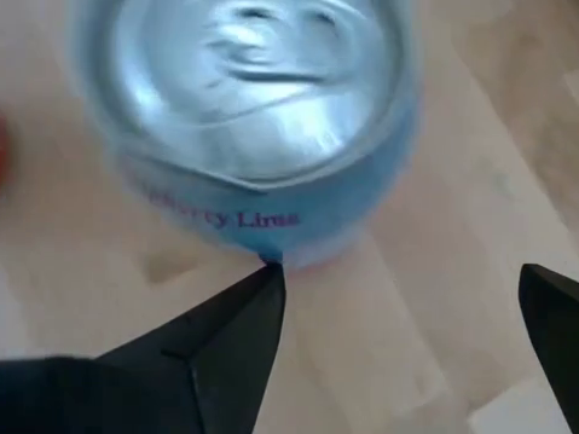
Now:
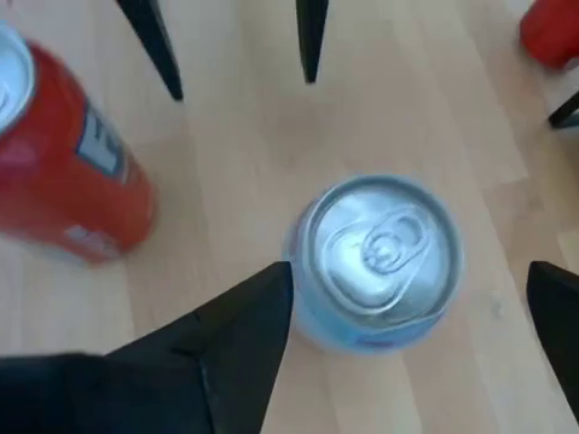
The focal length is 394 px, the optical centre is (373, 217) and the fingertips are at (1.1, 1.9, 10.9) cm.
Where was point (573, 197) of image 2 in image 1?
[578, 25]
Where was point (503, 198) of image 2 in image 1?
[482, 43]
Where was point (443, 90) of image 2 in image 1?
out of view
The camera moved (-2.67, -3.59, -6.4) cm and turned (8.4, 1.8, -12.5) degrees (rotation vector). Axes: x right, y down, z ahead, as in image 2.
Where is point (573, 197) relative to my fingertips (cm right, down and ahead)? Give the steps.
Match in image 1: (578, 25)
Lens distortion: small
With the camera's turn undone = (578, 25) rotated by (-8.4, -1.8, 12.5) degrees = (581, 137)
Shift in y = 137 - 197 = -60 px
Pixels from centre = 137 - 217 = -80 px
Depth = (focal length * move down - pixels from centre * move ahead) / shift = (394 * (-3.59) - (-80) * (-6.4)) / (-60) = (-1414.46 - 512) / (-60) = -1926.46 / (-60) = 32.1 cm
Right of the camera ~ 16.5 cm
Down from the camera ~ -1.6 cm
From the fingertips = (right, down, depth) - fingertips = (16.5, -1.6, 32.1) - (1.1, 1.9, 10.9) = (15.4, -3.5, 21.2) cm
If I closed now, would that point be between the fingertips? no
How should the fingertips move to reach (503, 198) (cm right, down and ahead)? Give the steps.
Match in image 1: (482, 43)
Lens distortion: small
With the camera's turn undone = (482, 43) rotated by (-8.4, -1.8, 12.5) degrees = (491, 133)
Shift in y = 133 - 198 = -65 px
Pixels from centre = 133 - 217 = -84 px
Depth = (focal length * move down - pixels from centre * move ahead) / shift = (394 * (-3.59) - (-84) * (-6.4)) / (-65) = (-1414.46 - 537.6) / (-65) = -1952.06 / (-65) = 30.0 cm
Right of the camera = (x - centre x) * depth / focal length = (503 - 373) * 30.0 / 394 = 9.9 cm
Down from the camera = (y - centre y) * depth / focal length = (198 - 217) * 30.0 / 394 = -1.4 cm
From the fingertips = (right, down, depth) - fingertips = (9.9, -1.4, 30.0) - (1.1, 1.9, 10.9) = (8.8, -3.3, 19.1) cm
If I closed now, would that point be between the fingertips? no
